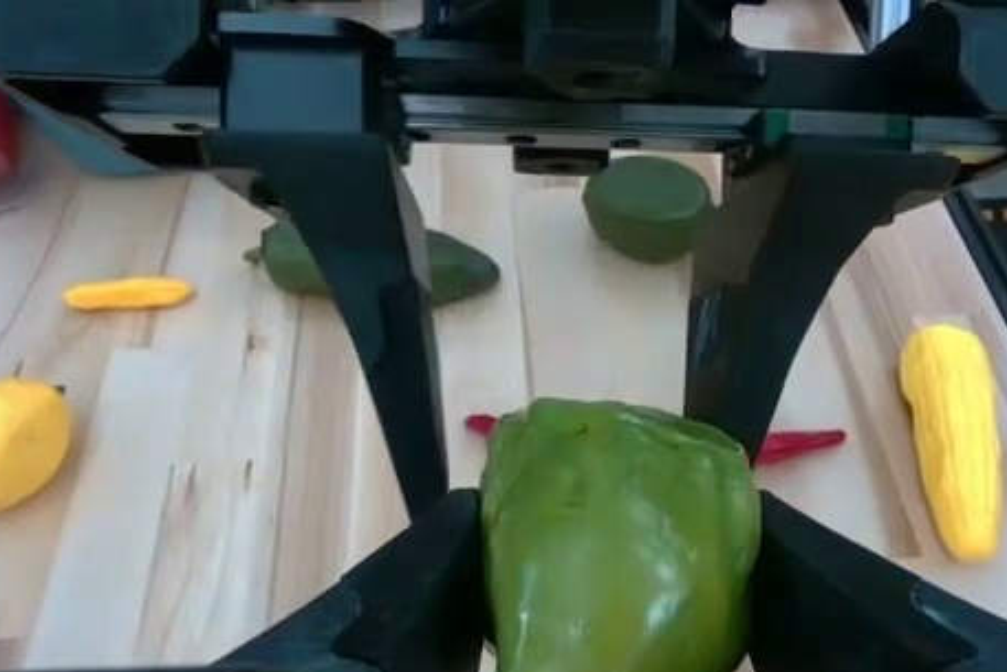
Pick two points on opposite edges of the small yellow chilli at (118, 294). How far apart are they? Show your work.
Actual span ~ 6.6 cm
Edge pixels: (65, 294), (192, 294)
Span in the image = 192 - 65 = 127 px
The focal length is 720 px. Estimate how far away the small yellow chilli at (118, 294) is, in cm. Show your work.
Distance = focal length * actual span / span in the image = 720 * 6.6 / 127 = 37.4 cm
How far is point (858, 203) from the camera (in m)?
0.12
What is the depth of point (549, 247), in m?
0.42
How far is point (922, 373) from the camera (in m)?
0.35
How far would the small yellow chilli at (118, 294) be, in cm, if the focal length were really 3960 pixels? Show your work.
Distance = focal length * actual span / span in the image = 3960 * 6.6 / 127 = 205.8 cm
